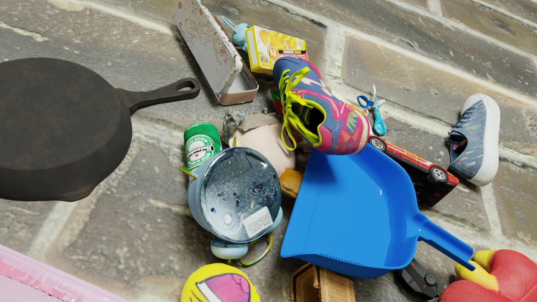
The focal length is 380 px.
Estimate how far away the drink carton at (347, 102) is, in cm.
71.1
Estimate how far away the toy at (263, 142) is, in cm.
57.7
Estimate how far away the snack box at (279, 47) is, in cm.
70.7
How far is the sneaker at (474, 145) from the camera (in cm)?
77.2
